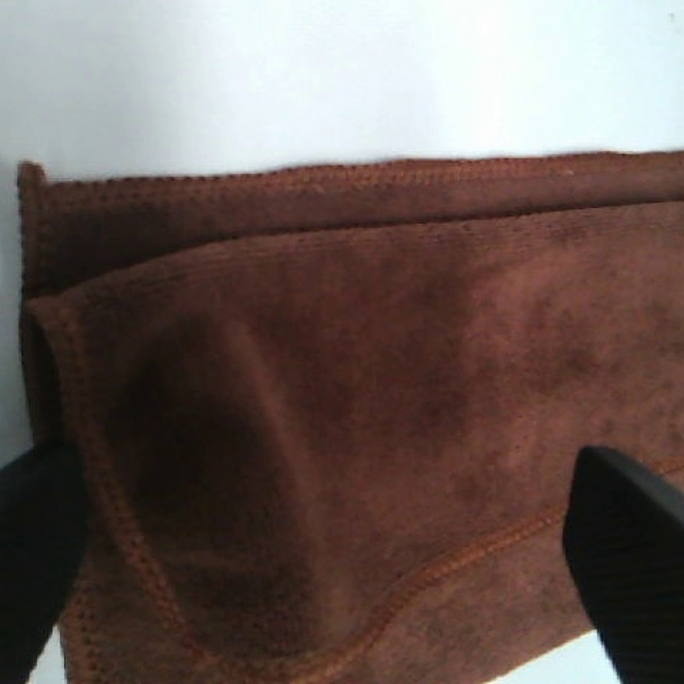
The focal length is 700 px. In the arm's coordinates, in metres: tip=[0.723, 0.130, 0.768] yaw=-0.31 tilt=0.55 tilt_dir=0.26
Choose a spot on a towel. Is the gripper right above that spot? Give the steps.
Towel: at (421, 413)
Where the gripper would land: (269, 455)
Gap right in the picture ≈ 0.043 m
Gap up in the picture ≈ 0.003 m
Picture right, in the arm's axes = (cos(yaw), sin(yaw)) = (cos(-0.31), sin(-0.31)) = (0.952, -0.305)
Picture up, in the arm's axes = (-sin(yaw), cos(yaw)) = (0.305, 0.952)
Move = gap right * picture right + gap up * picture up = 0.043 * (0.952, -0.305) + 0.003 * (0.305, 0.952) = (0.042, -0.010) m
Target = tip + move = (0.723, 0.130) + (0.042, -0.010) = (0.765, 0.120) m
Distance to move = sqrt(0.042^2 + (-0.010)^2) = 0.043 m
Lined up (within 0.02 m)? 0.043 >= 0.02, so no
